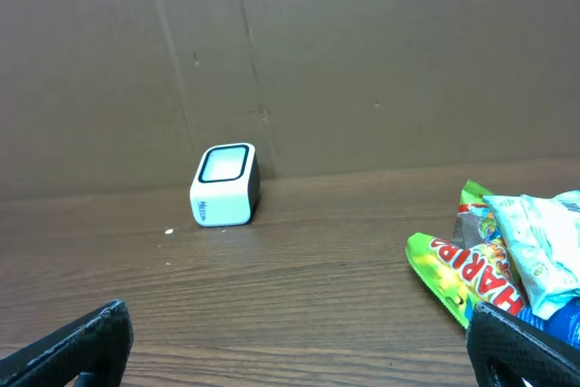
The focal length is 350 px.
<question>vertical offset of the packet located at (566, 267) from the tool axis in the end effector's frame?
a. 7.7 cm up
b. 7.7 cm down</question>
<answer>b. 7.7 cm down</answer>
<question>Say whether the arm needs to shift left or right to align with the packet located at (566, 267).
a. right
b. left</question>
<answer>a. right</answer>
